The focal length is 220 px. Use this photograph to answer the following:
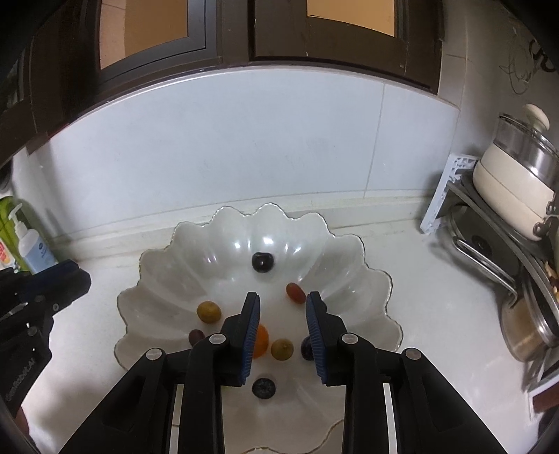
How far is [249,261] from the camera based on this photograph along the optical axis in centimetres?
28.6

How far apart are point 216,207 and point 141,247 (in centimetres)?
15.5

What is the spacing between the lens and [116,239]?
0.955ft

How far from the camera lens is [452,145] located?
28.6cm

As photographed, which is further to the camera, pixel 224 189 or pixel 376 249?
pixel 376 249

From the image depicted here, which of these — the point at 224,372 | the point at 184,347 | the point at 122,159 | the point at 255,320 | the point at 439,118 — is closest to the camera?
the point at 224,372

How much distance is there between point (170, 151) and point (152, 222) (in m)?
0.126

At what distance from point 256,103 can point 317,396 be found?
0.322m

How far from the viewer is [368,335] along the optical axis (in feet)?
0.593

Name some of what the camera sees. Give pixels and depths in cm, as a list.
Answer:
- bowl [164,279]: 23.2 cm
- brown fruit [282,348]: 19.5 cm

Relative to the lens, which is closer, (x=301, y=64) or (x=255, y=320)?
(x=255, y=320)

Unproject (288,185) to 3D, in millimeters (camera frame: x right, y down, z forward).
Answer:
(9, -80, 308)

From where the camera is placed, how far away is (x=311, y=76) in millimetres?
202

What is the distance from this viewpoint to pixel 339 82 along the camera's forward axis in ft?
0.689

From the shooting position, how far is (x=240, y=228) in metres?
0.283

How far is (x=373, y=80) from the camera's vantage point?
0.686ft

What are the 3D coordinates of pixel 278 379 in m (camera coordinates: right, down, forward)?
(-0.004, 0.139, 0.183)

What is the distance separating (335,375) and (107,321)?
0.323 m
